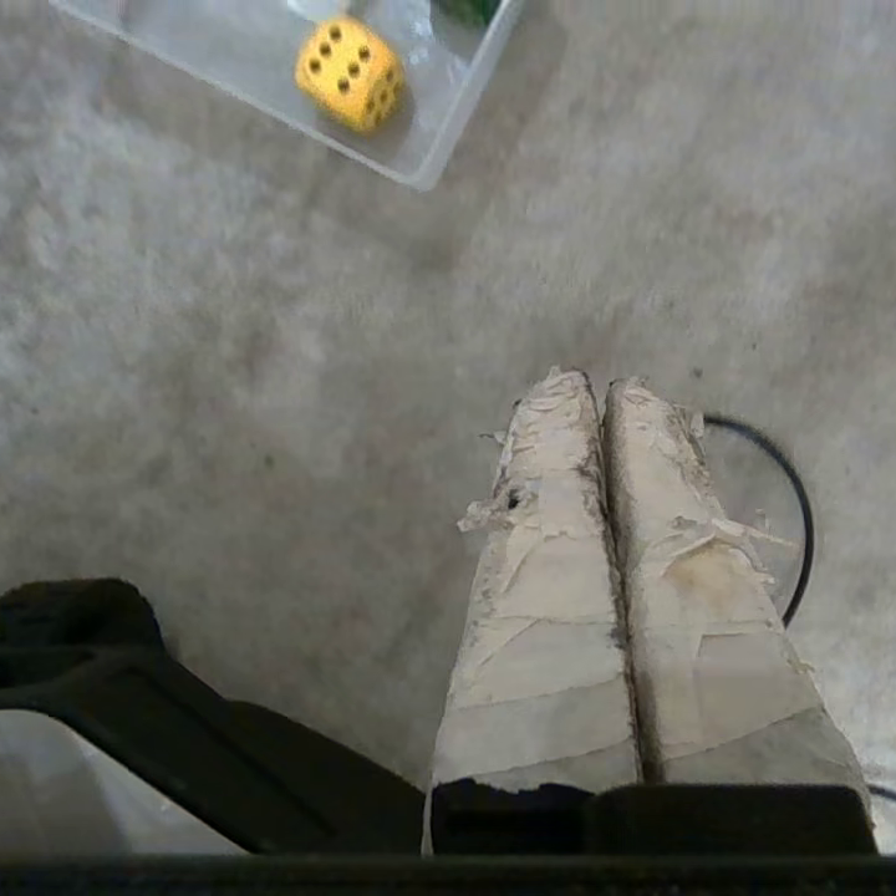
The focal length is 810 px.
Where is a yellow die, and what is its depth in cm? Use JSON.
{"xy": [352, 72], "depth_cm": 49.0}
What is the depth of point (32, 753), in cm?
32.2
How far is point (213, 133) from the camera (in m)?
0.544
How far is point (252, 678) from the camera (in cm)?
57.5
